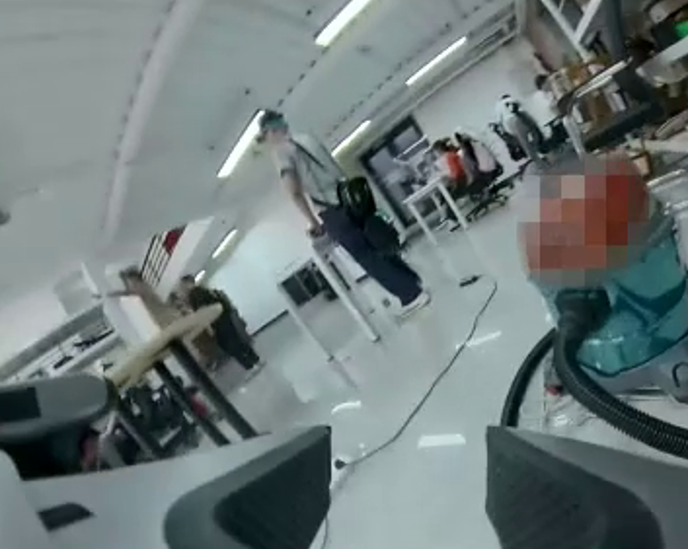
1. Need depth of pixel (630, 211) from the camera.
It's roughly 0.34 m from the lens.
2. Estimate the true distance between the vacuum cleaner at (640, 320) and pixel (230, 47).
Around 3.66 m.
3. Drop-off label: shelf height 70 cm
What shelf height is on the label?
The label gives a shelf height of 70 cm.
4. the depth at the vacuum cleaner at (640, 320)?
Its depth is about 0.36 m.
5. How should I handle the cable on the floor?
Lift it gently without yanking, so that it doesn't get damaged or trip anyone.
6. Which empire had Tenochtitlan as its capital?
The Aztec Empire
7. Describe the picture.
A tilted view of a bright workshop with a glossy floor, showing a person standing by a white table, other people in the background, and a teal vacuum cleaner with a black hose on the right.
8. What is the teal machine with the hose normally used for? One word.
Cleaning
